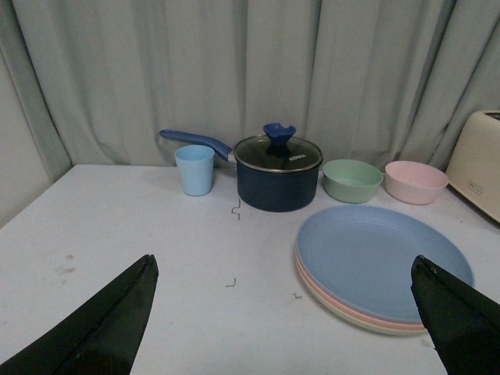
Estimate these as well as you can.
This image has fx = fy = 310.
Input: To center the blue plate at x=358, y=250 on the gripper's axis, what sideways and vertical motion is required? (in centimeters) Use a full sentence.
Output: The alignment correction needed for the blue plate at x=358, y=250 in the gripper frame is 15.7 centimeters right and 24.5 centimeters down.
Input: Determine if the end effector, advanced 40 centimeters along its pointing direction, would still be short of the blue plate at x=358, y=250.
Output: No
